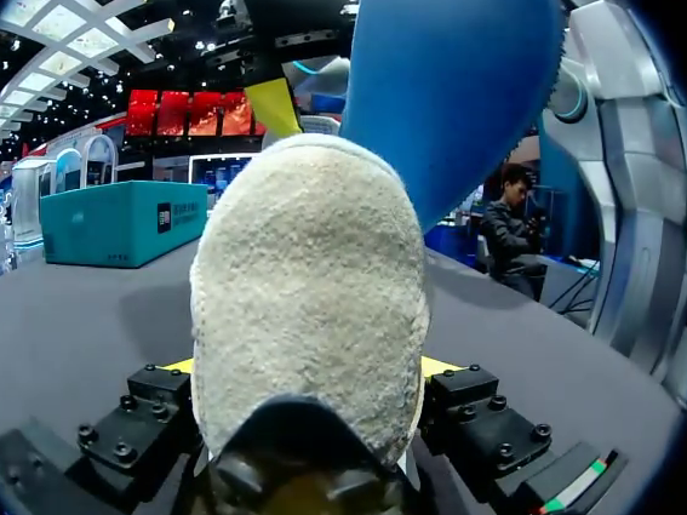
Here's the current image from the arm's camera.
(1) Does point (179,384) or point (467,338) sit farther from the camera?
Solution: point (467,338)
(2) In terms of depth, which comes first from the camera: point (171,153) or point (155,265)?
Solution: point (155,265)
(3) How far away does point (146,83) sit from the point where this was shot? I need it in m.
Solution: 2.81
